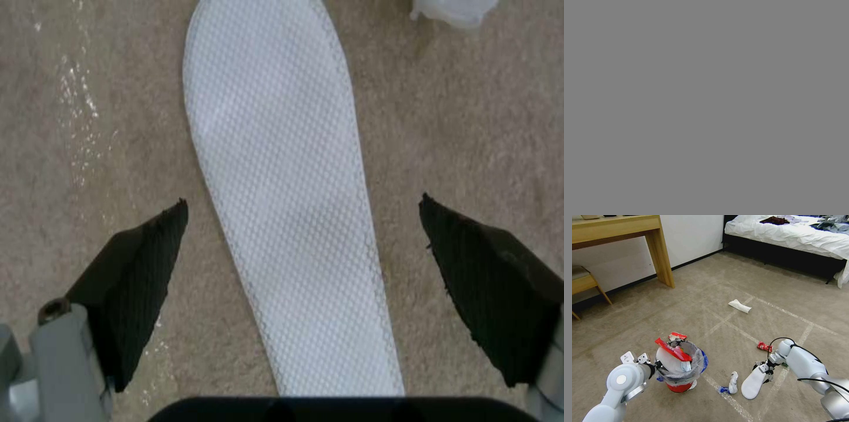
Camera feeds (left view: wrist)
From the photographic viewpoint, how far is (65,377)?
6.1cm

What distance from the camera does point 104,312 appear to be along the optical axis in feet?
0.238

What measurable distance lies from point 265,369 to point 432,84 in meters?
0.197

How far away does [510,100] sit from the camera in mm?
203

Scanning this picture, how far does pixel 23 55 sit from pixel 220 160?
0.153 meters

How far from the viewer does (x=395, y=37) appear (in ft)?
0.673

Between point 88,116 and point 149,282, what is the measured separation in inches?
6.48

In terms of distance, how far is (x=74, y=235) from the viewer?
0.679 feet

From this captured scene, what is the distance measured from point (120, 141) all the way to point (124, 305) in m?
0.157

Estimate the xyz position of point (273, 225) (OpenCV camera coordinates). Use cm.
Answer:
(-0.6, 0.7, 20.2)

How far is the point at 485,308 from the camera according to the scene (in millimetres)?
87

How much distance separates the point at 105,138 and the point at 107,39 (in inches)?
2.10

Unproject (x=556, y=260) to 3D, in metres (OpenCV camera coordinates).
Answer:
(0.196, 0.027, 0.203)

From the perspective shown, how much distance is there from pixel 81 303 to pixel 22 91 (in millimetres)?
207

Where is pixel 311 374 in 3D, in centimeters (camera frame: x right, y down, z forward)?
(2.1, 8.7, 20.2)

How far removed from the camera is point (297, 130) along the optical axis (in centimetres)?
20.0

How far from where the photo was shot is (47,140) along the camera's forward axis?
0.675ft

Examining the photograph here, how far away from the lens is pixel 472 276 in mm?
91
